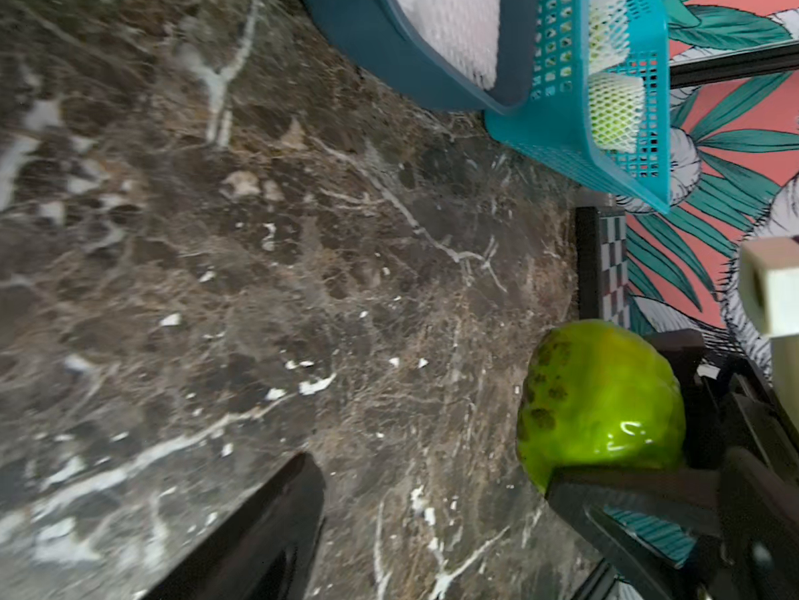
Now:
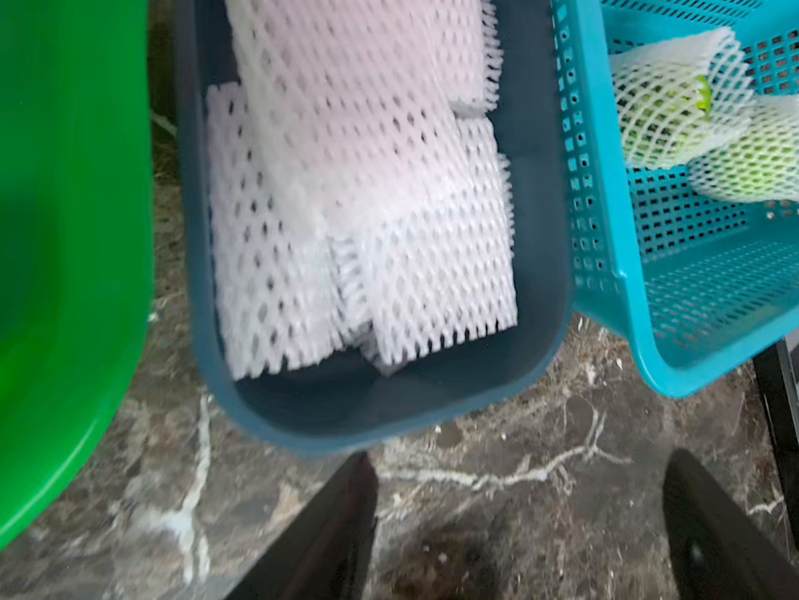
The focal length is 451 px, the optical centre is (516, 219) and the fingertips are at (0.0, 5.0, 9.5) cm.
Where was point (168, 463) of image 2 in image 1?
[219, 28]
